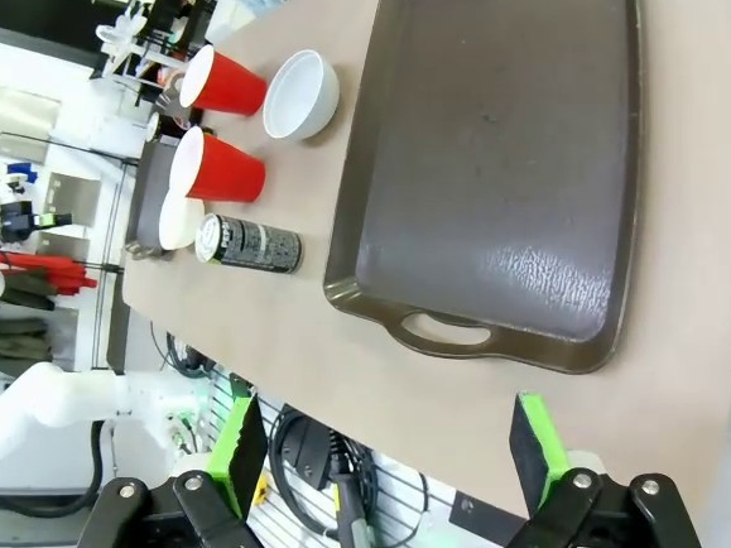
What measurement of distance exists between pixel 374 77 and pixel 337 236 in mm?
173

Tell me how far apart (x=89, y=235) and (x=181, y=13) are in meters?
2.069

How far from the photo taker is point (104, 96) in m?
3.327

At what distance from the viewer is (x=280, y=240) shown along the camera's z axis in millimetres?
506

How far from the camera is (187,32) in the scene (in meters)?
2.525

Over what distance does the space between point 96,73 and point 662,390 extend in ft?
13.577

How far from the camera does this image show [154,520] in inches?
3.26

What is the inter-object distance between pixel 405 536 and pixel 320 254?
1.288 ft

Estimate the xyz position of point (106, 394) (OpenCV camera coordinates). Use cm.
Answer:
(-54.0, 24.9, 82.8)

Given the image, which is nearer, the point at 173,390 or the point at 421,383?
the point at 421,383

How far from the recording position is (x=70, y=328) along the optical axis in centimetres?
346.6

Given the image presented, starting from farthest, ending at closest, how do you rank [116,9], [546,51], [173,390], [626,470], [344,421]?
[116,9] → [173,390] → [344,421] → [546,51] → [626,470]

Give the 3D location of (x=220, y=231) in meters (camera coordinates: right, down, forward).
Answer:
(-0.148, -0.043, 0.450)

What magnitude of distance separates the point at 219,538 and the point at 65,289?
13.767 feet

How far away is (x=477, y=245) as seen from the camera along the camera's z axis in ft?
1.190

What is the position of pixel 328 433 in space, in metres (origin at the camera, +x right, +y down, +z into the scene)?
(-0.056, 0.237, 0.653)

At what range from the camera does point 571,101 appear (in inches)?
12.35

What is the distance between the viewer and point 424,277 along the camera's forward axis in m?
0.398

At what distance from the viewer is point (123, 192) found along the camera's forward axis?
362.9 cm

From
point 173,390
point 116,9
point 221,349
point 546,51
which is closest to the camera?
point 546,51

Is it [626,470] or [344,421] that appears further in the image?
[344,421]

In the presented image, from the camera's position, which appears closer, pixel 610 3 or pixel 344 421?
pixel 610 3

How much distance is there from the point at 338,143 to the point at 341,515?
48.8 cm
